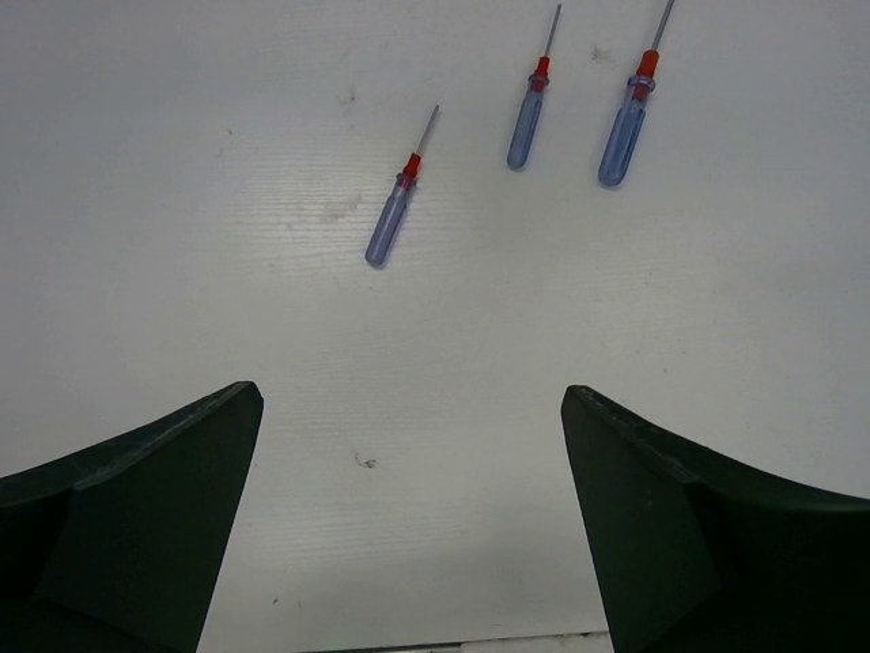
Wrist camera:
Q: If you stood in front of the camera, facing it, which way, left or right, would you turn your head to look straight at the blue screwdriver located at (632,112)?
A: left
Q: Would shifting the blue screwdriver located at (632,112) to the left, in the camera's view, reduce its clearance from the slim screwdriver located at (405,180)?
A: yes
